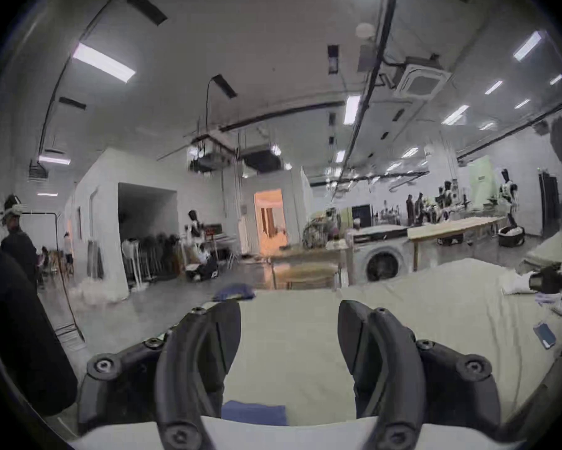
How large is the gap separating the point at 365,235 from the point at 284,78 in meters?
5.218

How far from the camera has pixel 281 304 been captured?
975 millimetres

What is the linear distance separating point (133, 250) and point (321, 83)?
6950mm

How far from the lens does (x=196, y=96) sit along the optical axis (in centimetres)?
420.4

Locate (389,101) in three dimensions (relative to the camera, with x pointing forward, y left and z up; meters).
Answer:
(4.983, -4.208, 4.880)

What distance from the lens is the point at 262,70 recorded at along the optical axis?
12.215 ft

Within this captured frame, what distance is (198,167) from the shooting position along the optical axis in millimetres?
5753

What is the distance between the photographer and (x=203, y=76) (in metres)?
3.477

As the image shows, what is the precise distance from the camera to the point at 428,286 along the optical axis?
0.757m

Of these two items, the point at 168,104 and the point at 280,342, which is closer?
the point at 280,342

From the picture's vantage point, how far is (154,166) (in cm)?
384.2

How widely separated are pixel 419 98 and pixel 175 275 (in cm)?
728.3

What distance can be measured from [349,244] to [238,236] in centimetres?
523.0

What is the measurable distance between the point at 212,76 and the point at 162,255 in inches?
203.27

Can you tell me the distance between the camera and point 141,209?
16.359 ft

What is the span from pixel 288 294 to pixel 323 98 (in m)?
6.415

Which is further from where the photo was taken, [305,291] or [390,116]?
[390,116]

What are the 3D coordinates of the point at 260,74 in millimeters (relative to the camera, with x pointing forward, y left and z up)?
(3850, 616, 4304)

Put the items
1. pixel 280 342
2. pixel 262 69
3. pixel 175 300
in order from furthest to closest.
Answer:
1. pixel 262 69
2. pixel 175 300
3. pixel 280 342

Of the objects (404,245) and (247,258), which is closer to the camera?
(404,245)

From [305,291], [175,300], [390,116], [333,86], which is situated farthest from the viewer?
[390,116]

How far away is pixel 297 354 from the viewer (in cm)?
52.3

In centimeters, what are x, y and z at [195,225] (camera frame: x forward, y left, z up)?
(366.9, 190.7, -0.6)
